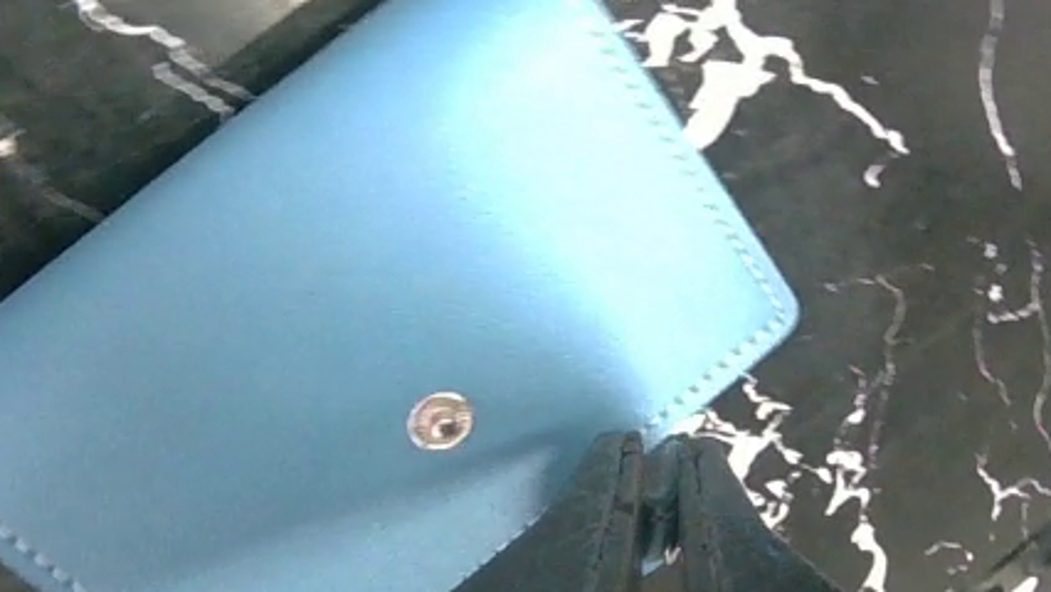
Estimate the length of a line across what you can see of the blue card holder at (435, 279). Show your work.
Actual size ≈ 10.3 cm
Edges: (39, 591), (668, 109)
Size in the image = √((668 - 39)² + (591 - 109)²) = 792 px
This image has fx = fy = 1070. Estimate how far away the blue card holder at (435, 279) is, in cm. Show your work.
Distance from the camera = focal length × actual size / size in the image = 1070 × 10.3 / 792 = 13.9 cm
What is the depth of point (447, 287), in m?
0.14
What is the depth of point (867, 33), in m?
0.19
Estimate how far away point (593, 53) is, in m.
0.14
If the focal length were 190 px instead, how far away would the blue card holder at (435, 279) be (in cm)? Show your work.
Distance from the camera = focal length × actual size / size in the image = 190 × 10.3 / 792 = 2.5 cm
